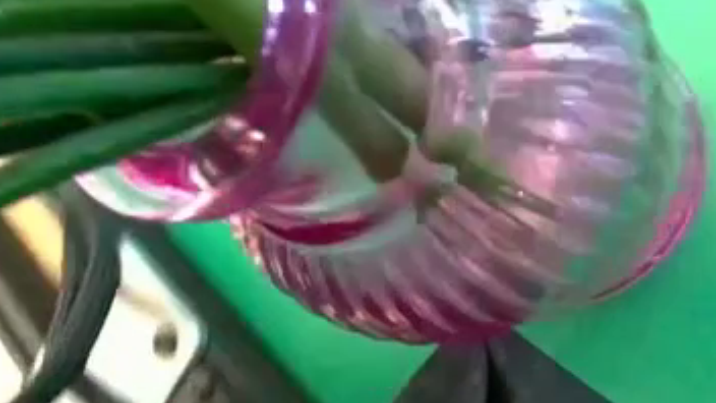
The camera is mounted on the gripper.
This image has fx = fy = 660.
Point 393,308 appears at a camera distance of 9.4 centimeters.
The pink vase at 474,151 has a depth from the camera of 8.4 centimeters.
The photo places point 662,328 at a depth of 15.8 centimeters.
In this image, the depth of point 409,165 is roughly 8.5 centimeters.
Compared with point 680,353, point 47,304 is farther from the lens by 8.9 centimeters.
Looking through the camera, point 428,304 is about 9.2 centimeters away.
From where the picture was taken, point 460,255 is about 8.8 centimeters away.
